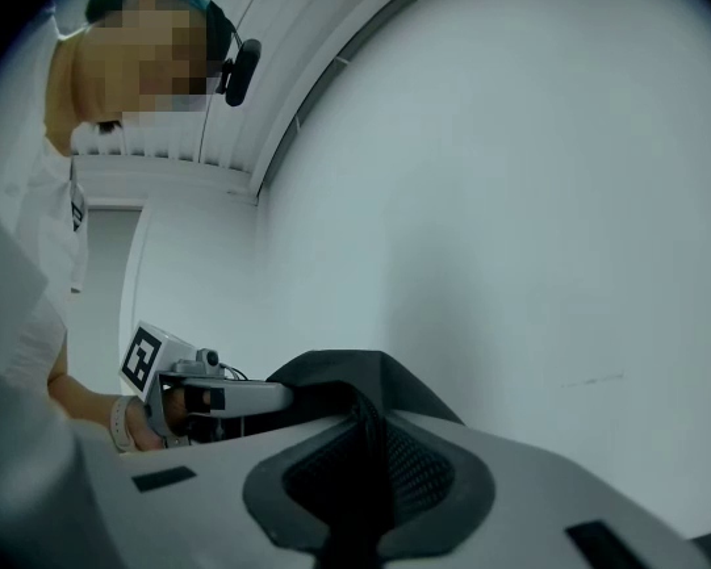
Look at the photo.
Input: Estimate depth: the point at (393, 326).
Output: About 0.476 m
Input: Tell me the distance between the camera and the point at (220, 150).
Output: About 1.406 m
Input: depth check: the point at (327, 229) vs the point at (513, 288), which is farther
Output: The point at (327, 229)
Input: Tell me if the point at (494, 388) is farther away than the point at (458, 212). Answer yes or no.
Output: No
